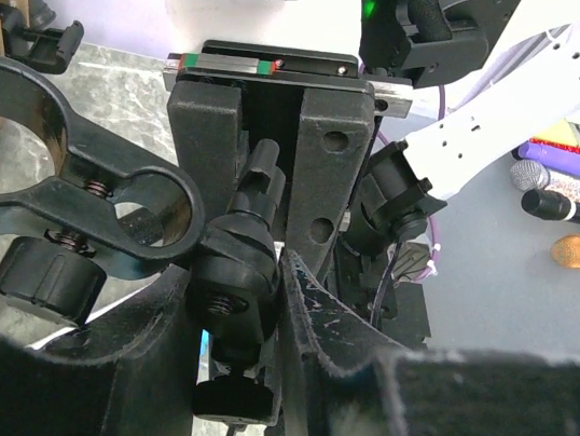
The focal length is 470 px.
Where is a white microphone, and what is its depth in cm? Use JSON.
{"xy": [532, 177], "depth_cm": 69.8}
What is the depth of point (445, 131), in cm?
42.9
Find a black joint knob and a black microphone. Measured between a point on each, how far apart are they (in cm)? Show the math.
Black joint knob: at (46, 280), depth ≈ 7.8 cm
Black microphone: at (544, 204), depth ≈ 68.2 cm
Difference across the image ≈ 45.3 cm
Depth difference = 68.2 − 7.8 = 60.4 cm
Straight-line distance = √(difference across the image² + depth difference²) = √(45.3² + 60.4²) = 75.5 cm
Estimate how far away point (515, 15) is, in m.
0.25
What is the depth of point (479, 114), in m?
0.41
